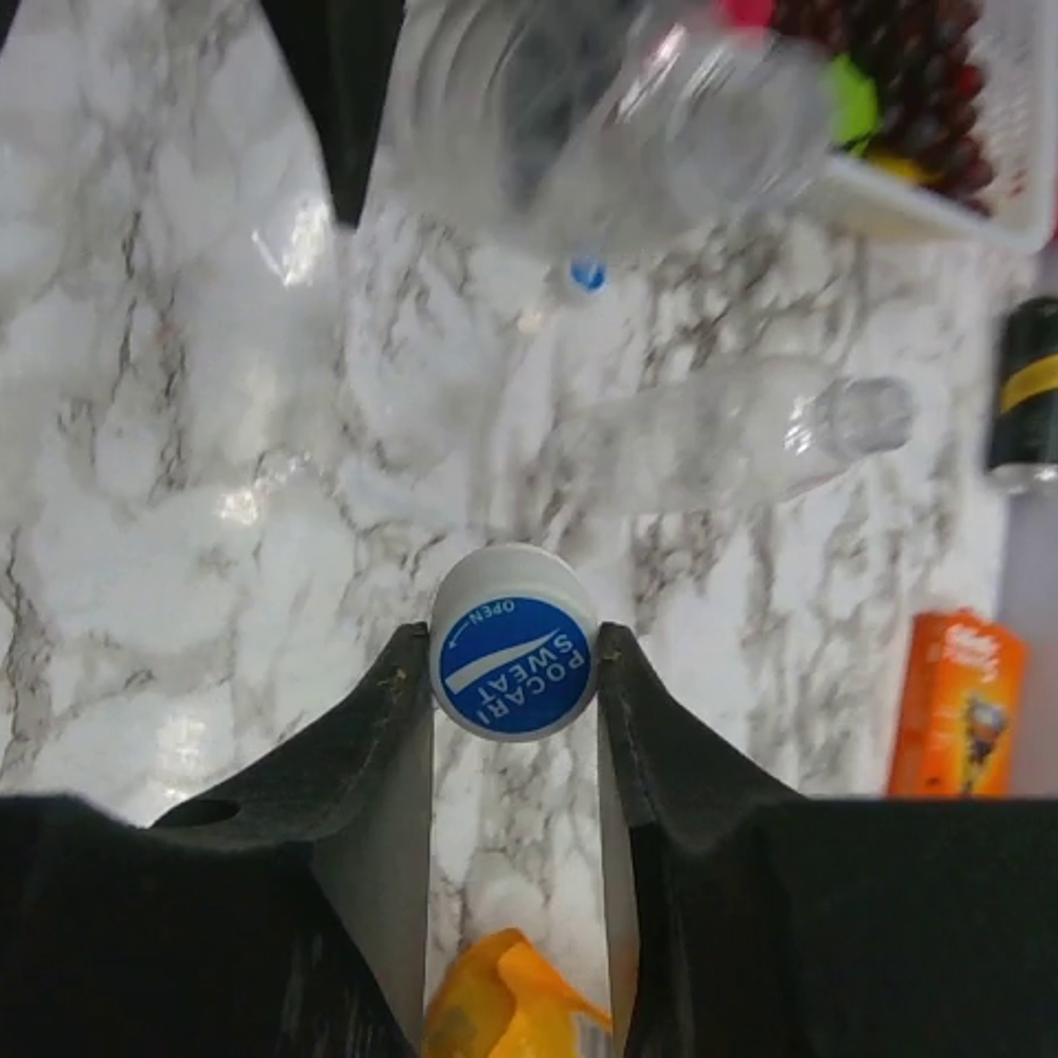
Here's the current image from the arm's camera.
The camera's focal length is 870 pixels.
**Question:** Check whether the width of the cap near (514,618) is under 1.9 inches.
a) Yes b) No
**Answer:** a

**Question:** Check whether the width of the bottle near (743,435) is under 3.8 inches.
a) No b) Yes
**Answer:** b

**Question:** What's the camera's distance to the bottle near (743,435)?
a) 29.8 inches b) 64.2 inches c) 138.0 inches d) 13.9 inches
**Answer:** d

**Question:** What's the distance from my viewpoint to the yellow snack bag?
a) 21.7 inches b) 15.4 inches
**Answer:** b

